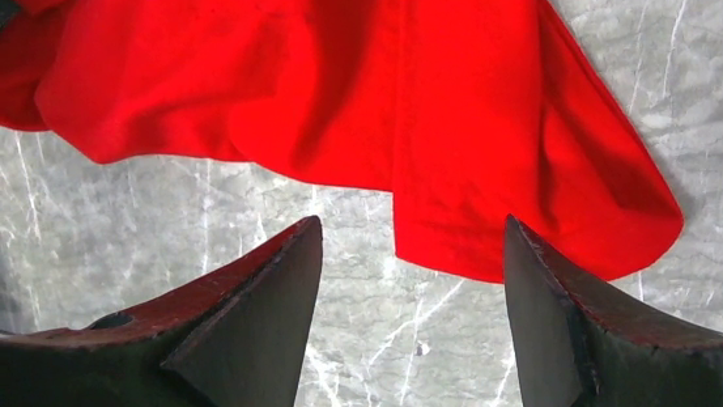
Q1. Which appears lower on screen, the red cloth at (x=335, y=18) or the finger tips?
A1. In the shot, the finger tips appear lower than the red cloth at (x=335, y=18).

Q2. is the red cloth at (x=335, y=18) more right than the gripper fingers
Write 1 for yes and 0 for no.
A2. 0

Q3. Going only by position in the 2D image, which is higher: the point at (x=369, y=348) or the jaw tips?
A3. In the 2D image, the jaw tips appear higher than the point at (x=369, y=348).

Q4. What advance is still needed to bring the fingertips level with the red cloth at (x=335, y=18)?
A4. Estimated 10.2 cm.

